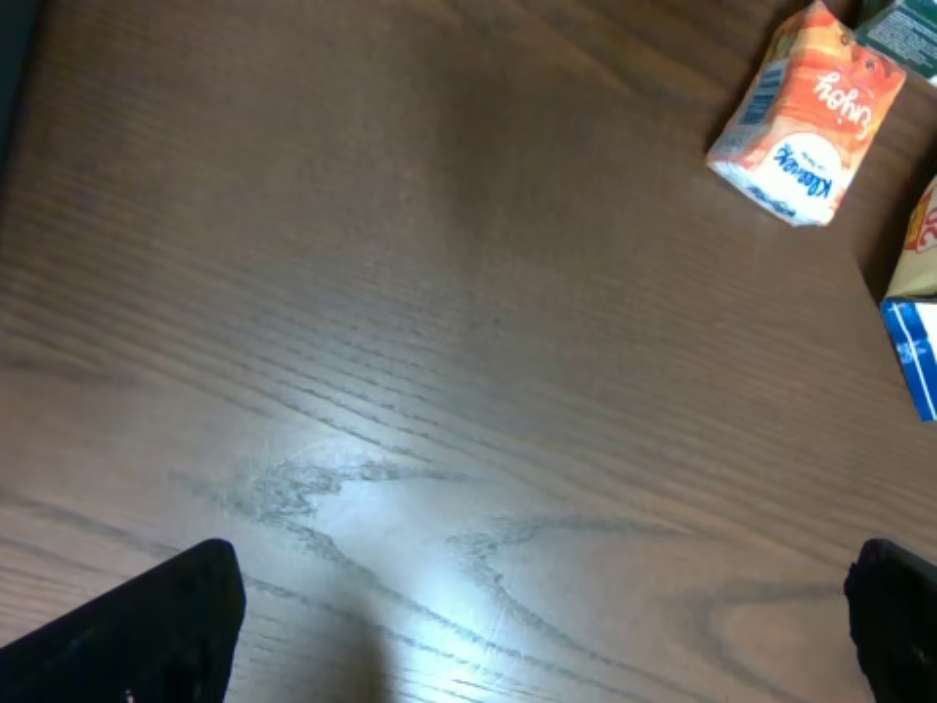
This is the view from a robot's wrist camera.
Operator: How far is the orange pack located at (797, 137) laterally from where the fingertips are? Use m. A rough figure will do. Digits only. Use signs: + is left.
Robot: -0.10
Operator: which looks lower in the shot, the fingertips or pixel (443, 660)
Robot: Pixel (443, 660).
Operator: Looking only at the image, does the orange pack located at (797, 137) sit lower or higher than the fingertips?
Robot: Higher.
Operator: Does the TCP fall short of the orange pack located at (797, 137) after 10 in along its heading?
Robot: Nope.
